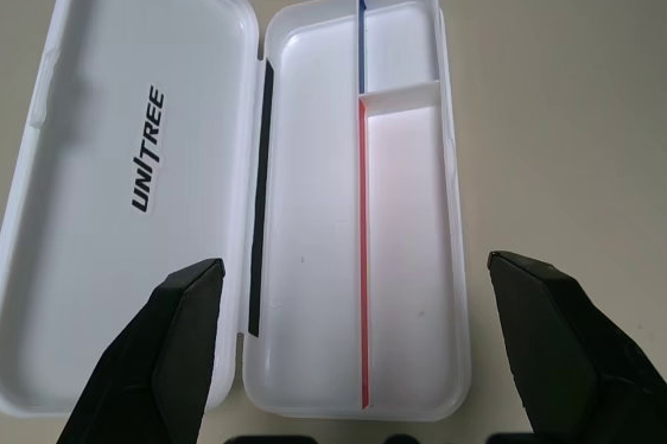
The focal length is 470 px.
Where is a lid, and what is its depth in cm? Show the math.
Position in the image: (132, 186)
Opposite edges: (14, 177), (247, 211)
Span in the image = √((247 - 14)² + (211 - 177)²) = 235 px
True span ≈ 8.6 cm
Distance from the camera = focal length · true span / span in the image = 470 · 8.6 / 235 = 17.2 cm
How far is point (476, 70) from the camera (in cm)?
20.8
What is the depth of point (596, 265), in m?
0.168
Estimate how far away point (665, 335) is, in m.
0.155
